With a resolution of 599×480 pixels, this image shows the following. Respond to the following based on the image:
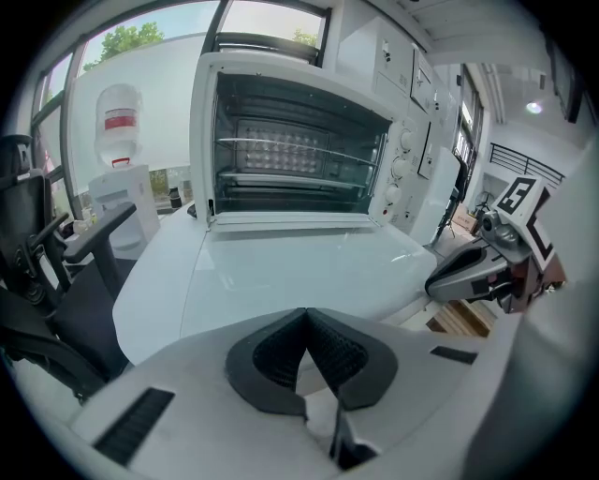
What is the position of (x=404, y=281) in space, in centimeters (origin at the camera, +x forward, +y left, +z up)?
(19.3, -16.4, -6.8)

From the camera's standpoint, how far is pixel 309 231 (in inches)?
11.43

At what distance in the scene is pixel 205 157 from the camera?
15.4cm

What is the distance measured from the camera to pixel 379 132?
0.240 meters

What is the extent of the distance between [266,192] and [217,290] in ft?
0.647

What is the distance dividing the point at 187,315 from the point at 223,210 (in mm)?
169

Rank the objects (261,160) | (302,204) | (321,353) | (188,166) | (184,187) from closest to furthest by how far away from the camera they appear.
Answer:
(321,353), (302,204), (261,160), (188,166), (184,187)

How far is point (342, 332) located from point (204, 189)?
0.228 meters

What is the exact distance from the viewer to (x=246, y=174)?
211 millimetres

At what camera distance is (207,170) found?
164 millimetres

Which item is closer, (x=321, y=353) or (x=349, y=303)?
(x=321, y=353)

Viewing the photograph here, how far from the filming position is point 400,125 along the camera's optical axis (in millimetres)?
205

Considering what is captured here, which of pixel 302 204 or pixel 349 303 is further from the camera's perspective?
pixel 302 204

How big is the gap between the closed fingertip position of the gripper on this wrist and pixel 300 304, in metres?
0.044

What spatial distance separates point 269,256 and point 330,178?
0.355m

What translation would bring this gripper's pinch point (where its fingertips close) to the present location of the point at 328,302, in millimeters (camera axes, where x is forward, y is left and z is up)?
(44, -22, -19)

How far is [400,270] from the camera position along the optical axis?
217 mm

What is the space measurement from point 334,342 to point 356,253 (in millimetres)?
195

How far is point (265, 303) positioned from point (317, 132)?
480 mm

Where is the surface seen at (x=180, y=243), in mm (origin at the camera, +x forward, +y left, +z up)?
(192, 203, -6)

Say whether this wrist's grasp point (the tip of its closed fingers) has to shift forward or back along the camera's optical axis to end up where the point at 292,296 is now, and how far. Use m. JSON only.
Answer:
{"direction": "forward", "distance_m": 0.045}

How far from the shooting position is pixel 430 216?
1142mm

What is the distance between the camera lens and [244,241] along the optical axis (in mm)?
228

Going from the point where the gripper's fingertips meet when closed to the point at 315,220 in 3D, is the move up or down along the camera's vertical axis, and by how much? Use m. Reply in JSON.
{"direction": "up", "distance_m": 0.089}

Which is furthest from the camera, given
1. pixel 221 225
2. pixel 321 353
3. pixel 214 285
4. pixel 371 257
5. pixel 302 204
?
pixel 302 204

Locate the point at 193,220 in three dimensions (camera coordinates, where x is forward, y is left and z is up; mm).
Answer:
(255, 232, 40)

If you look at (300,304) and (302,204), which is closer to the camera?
(300,304)
